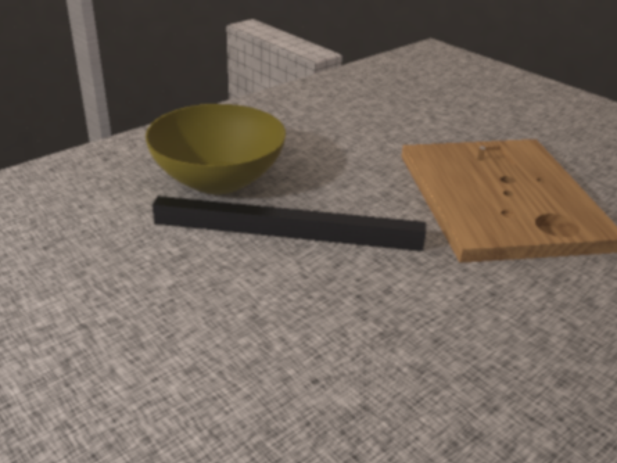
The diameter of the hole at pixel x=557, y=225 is 3.9 centimetres.
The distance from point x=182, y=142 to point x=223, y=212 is 14.1 centimetres.
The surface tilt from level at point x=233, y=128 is 57°.
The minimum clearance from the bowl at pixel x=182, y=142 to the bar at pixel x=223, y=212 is 1.7 centimetres.
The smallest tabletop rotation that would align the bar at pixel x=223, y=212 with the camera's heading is 84°.
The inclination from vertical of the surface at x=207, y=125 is 31°.
